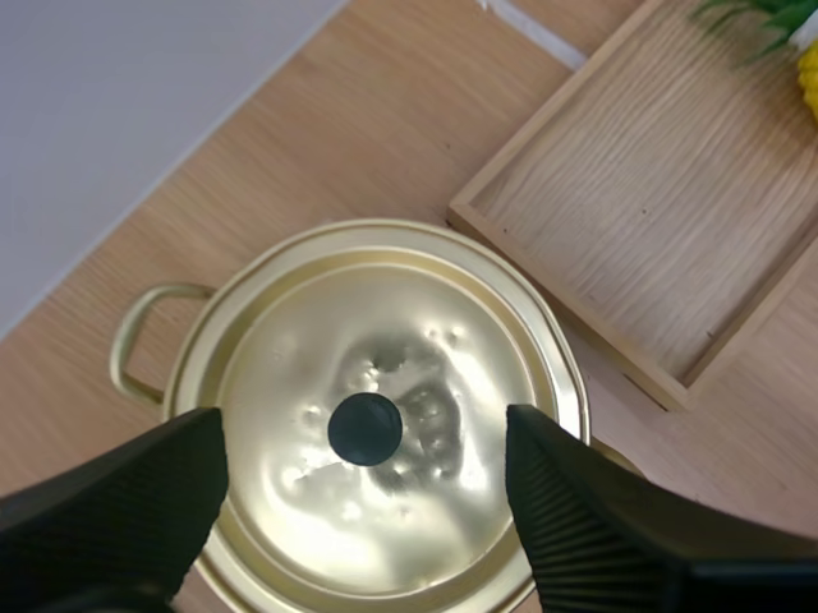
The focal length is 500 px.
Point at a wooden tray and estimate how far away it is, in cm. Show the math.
Position in the image: (652, 198)
Opposite edges: (563, 88), (791, 285)
Size in pixels = sqrt((791 - 563)^2 + (285 - 88)^2) = 301 px
Real size: about 18.1 cm
Distance = focal length * real size / size in pixels = 500 * 18.1 / 301 = 30.1 cm
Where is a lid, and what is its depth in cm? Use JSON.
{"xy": [364, 358], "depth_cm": 23.5}
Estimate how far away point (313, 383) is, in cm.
23.5
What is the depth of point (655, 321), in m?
0.289
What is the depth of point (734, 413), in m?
0.281
